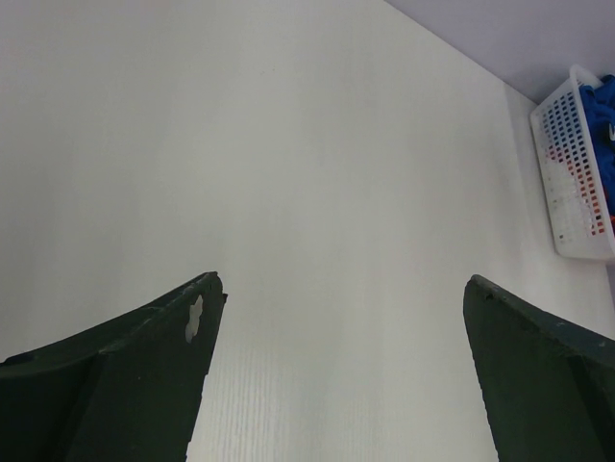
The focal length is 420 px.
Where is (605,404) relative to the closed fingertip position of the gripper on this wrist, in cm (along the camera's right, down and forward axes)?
(3.7, 0.9, -8.5)

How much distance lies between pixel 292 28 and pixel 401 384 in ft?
1.345

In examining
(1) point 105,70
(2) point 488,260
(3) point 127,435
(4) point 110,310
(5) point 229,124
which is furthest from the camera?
(2) point 488,260

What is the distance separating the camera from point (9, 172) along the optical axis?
0.295 m

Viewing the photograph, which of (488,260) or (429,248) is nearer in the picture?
(429,248)

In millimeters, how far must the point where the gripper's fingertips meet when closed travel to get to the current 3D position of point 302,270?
249

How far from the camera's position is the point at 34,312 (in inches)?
11.08

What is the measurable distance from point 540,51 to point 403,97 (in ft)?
1.016

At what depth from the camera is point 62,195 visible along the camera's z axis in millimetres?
308

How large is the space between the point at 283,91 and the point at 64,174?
226 mm

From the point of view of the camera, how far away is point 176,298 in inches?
4.67

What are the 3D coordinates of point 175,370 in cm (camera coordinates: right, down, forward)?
(-3.5, 3.7, 11.2)

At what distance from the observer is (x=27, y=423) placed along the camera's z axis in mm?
62

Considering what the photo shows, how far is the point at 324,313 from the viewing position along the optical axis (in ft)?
1.300

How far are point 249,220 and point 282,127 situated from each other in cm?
11.2

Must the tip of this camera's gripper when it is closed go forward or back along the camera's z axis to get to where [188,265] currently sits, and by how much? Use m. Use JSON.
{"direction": "forward", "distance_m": 0.193}

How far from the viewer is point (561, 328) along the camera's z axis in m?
0.090

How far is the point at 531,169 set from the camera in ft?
2.295

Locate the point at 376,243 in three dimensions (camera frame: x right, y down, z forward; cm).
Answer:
(7.7, 1.4, 45.5)

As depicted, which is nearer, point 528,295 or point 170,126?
point 170,126

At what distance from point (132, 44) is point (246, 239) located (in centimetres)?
19.3

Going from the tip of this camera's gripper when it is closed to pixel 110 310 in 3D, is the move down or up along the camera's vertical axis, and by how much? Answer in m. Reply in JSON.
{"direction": "down", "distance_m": 0.037}

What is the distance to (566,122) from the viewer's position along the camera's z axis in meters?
0.660

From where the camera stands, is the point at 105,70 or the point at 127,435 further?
the point at 105,70

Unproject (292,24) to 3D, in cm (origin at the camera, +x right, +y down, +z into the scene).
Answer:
(-1.6, -23.6, 47.6)

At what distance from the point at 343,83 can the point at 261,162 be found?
167mm

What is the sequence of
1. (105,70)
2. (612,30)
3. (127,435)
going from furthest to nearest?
(612,30), (105,70), (127,435)
